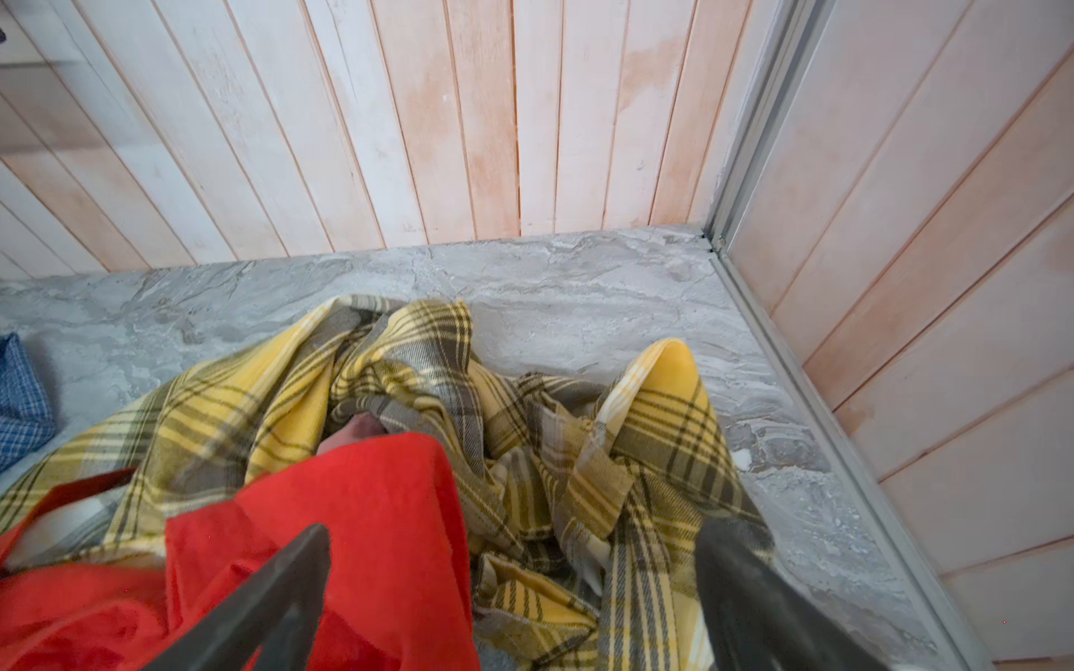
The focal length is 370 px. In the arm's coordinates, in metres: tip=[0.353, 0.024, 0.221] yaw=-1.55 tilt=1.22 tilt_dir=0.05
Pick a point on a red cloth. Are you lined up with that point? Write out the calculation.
Red cloth: pixel (84, 616)
Spot straight below the gripper: (528, 622)
Error right in the picture: about -0.174 m
Error up in the picture: about -0.003 m
Picture right, in the arm's axes = (cos(yaw), sin(yaw)) = (cos(-1.55), sin(-1.55)) = (0.021, -1.000)
Picture up, in the arm's axes = (-sin(yaw), cos(yaw)) = (1.000, 0.021)
Move = error right * picture right + error up * picture up = -0.174 * (0.021, -1.000) + (-0.003) * (1.000, 0.021) = (-0.007, 0.174) m
Goal = tip + move = (0.353, 0.024) + (-0.007, 0.174) = (0.346, 0.198) m
Length of the move = sqrt((-0.007)^2 + 0.174^2) = 0.174 m
Lined up (within 0.02 m)? 0.174 >= 0.02, so no
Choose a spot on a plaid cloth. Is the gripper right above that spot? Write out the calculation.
Plaid cloth: pixel (594, 473)
Spot straight below the gripper: (528, 622)
Error right in the picture: about 0.040 m
Error up in the picture: about 0.057 m
Picture right, in the arm's axes = (cos(yaw), sin(yaw)) = (cos(-1.55), sin(-1.55)) = (0.021, -1.000)
Picture up, in the arm's axes = (-sin(yaw), cos(yaw)) = (1.000, 0.021)
Move = error right * picture right + error up * picture up = 0.040 * (0.021, -1.000) + 0.057 * (1.000, 0.021) = (0.058, -0.039) m
Goal = tip + move = (0.353, 0.024) + (0.058, -0.039) = (0.411, -0.015) m
Length of the move = sqrt(0.058^2 + (-0.039)^2) = 0.070 m
Lined up (within 0.02 m)? 0.070 >= 0.02, so no
